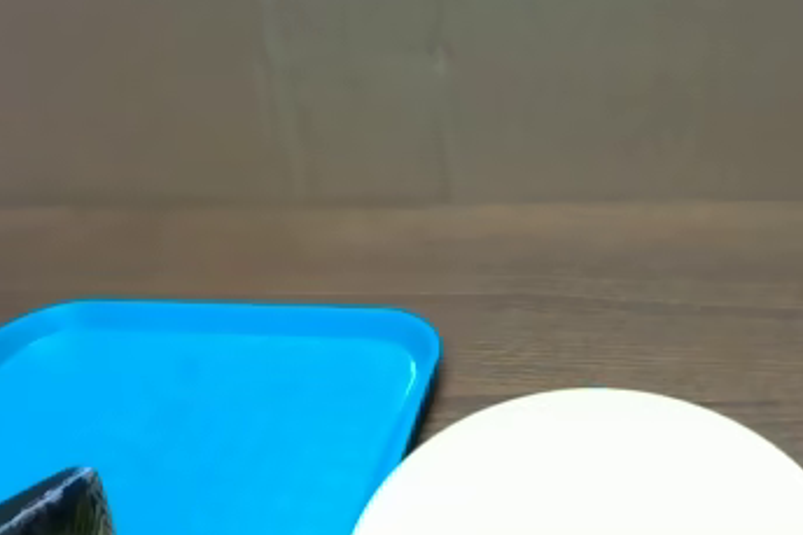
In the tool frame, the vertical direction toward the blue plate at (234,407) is down.
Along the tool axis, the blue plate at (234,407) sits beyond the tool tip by 11 inches.
